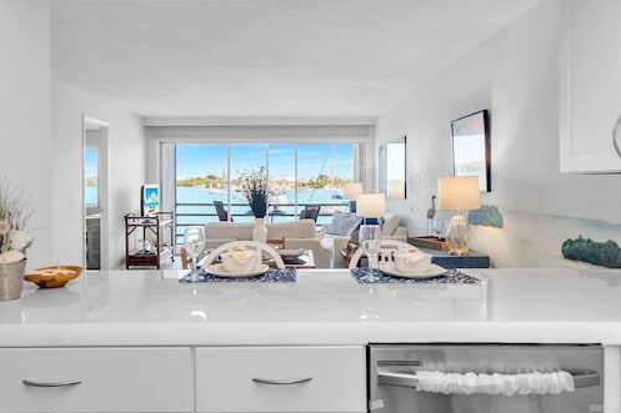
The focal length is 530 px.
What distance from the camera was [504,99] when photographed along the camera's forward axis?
3752mm

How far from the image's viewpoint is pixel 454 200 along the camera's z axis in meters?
3.62

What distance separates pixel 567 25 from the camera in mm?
2119

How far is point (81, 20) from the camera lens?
3.55 meters

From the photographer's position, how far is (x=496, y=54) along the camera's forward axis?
3.93 m

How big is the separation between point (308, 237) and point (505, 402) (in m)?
4.19

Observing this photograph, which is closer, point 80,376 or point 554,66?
point 80,376

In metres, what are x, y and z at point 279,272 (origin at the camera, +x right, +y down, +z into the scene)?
(-0.12, 0.25, 2.01)

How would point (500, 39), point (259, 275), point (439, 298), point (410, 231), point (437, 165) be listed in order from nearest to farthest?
point (439, 298), point (259, 275), point (500, 39), point (437, 165), point (410, 231)

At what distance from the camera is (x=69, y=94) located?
5.75m

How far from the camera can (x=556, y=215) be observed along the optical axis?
3094 millimetres

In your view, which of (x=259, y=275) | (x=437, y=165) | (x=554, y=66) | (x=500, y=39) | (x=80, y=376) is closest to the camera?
(x=80, y=376)

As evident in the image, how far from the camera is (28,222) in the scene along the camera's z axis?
75.3 inches

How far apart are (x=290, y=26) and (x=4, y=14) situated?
2356 millimetres

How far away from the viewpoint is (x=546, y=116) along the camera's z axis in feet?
10.4

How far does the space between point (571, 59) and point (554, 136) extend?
1087 mm

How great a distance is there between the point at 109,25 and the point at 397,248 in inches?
111

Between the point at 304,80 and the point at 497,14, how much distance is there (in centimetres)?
259

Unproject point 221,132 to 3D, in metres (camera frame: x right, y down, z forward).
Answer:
(-1.59, -1.32, 9.24)

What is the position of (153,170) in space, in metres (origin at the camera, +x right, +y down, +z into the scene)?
(-2.82, -0.65, 9.23)

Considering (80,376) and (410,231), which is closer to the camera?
(80,376)

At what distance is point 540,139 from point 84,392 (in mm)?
2879
